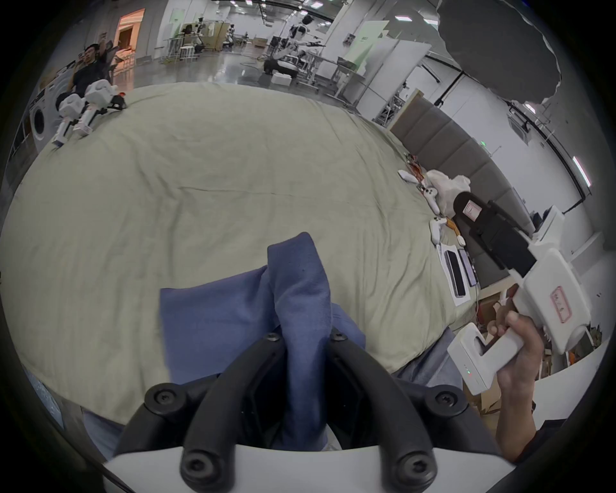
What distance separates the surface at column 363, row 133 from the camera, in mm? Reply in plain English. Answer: Close to 705 mm.
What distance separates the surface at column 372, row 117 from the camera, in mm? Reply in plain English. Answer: Close to 2201 mm.
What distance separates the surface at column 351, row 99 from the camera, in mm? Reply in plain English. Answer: Close to 2768 mm.
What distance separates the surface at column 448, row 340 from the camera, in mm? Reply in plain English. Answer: Close to 318 mm.
